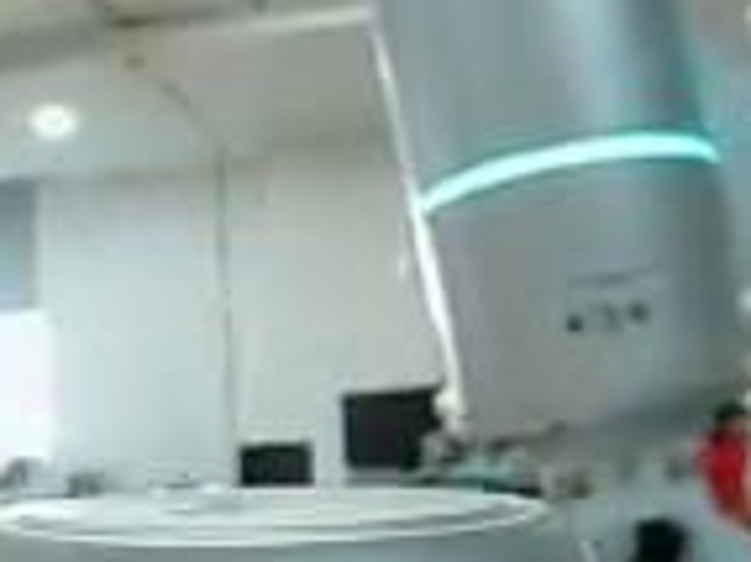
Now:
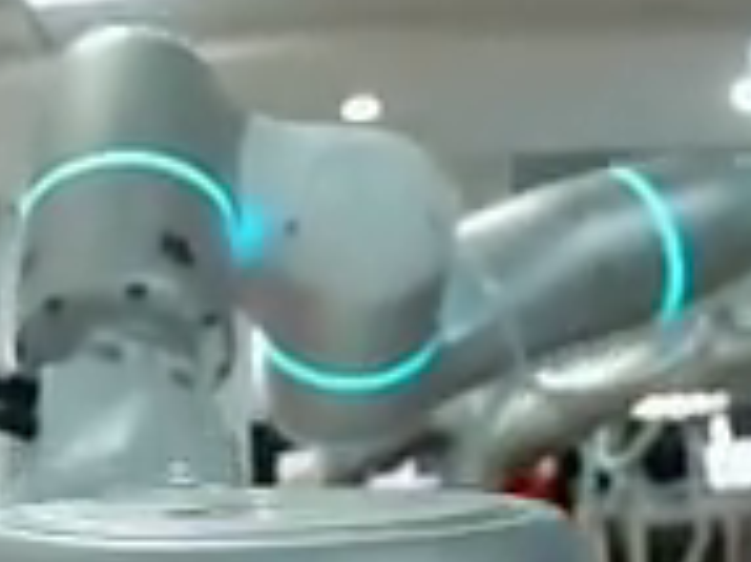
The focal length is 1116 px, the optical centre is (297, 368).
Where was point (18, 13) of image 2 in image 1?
out of view
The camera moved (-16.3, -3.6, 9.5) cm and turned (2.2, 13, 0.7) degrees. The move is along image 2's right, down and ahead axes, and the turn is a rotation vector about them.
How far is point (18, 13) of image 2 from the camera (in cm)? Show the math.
Match in image 1: out of view, so can't triangulate
Depth ≈ 356.7 cm
